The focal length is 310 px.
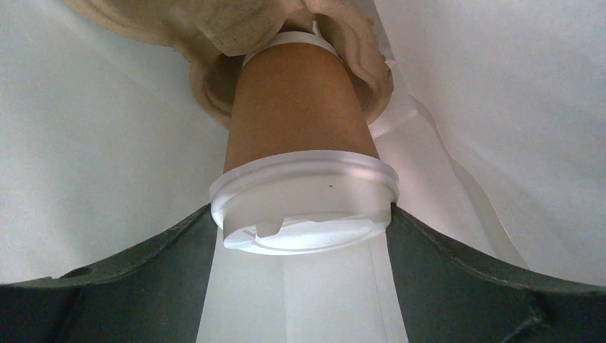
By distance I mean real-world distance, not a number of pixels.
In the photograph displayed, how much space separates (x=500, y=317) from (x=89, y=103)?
0.197 meters

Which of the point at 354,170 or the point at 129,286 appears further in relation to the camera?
the point at 354,170

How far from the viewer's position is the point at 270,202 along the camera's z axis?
116 millimetres

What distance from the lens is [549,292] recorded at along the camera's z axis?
0.155ft

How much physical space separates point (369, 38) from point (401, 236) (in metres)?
0.117

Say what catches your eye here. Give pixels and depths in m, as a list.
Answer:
- pulp carrier (215, 28): 0.167 m
- takeout coffee (296, 122): 0.129 m

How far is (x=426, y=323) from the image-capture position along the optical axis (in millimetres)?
93

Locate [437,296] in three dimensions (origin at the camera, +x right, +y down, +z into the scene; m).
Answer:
(0.037, 0.035, 0.085)

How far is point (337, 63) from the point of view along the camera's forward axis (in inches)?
6.76

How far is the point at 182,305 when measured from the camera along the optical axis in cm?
9.5

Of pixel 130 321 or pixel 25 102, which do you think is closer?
pixel 130 321

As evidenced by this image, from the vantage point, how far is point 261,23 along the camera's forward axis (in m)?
0.167

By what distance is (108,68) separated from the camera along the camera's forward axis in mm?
166

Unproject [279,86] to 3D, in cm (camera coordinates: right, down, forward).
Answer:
(-1.2, -4.0, 14.6)

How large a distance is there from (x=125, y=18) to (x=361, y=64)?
5.06 inches

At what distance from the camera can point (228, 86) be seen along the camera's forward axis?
204mm

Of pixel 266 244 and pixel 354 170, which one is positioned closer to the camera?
pixel 354 170

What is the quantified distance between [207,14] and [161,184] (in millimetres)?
113
